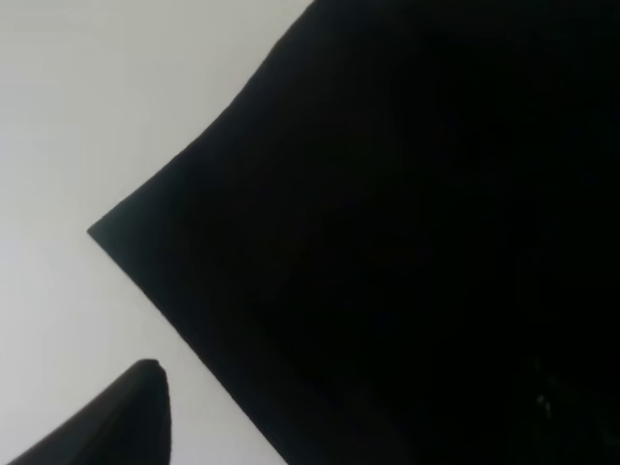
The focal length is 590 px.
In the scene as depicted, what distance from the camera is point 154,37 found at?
0.558ft

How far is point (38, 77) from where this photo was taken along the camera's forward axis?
0.173 meters

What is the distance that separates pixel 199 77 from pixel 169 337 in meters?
0.079

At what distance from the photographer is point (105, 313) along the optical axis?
181mm

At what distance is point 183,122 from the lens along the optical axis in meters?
0.173

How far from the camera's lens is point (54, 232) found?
178mm

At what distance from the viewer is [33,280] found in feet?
0.587

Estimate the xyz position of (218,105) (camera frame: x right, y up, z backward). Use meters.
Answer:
(-0.027, 0.037, -0.174)

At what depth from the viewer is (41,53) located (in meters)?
0.173

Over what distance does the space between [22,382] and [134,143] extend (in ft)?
0.265

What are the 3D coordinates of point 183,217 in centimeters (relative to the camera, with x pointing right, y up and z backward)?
(-3.7, 0.3, -17.3)

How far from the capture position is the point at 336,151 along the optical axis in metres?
0.173

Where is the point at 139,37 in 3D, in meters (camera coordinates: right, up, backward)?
(-0.049, 0.055, -0.171)

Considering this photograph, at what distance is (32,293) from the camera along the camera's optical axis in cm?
17.9

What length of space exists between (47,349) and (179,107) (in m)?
0.084

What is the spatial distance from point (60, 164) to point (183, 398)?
8.0 cm

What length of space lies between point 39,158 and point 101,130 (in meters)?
0.020

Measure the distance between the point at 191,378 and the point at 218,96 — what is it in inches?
3.37
